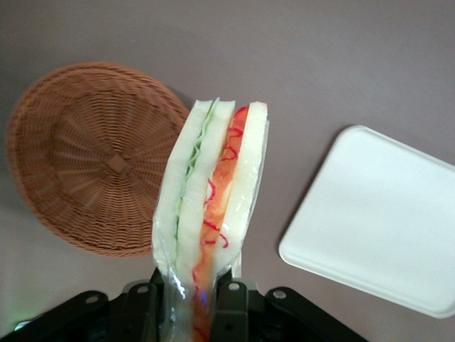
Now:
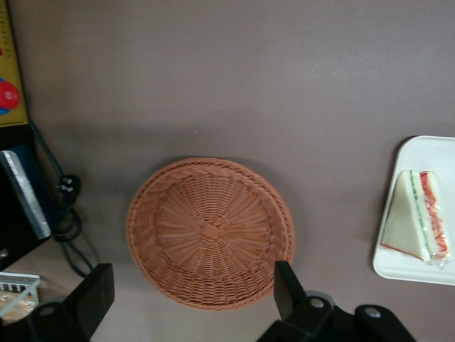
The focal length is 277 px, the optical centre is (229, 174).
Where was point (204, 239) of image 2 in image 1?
[107, 170]
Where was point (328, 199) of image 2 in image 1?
hidden
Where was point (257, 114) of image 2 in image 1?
[208, 44]
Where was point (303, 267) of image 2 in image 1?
hidden
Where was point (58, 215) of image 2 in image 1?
out of view
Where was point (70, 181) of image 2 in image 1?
out of view
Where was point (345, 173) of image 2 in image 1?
[281, 143]
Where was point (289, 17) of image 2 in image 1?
out of view
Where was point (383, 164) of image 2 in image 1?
[320, 145]
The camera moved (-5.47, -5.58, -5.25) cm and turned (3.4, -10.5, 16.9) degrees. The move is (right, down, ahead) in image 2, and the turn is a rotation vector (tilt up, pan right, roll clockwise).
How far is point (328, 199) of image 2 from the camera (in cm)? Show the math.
Match in image 1: hidden, so can't triangulate
Depth by eye ≈ 48.9 cm
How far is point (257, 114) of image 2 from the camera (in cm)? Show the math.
Match in image 1: (208, 44)
Lens distortion: small
Corrected for the turn = (208, 44) rotated by (-3.4, 10.5, -16.9) degrees = (225, 68)
Parallax in y = 68 - 114 = -46 px
Pixels from centre = 68 - 174 = -106 px
Depth = (focal length · move down - pixels from centre · move ahead) / parallax = (277 · (-5.58) - (-106) · (-5.25)) / (-46) = (-1545.66 - 556.5) / (-46) = -2102.16 / (-46) = 45.7 cm
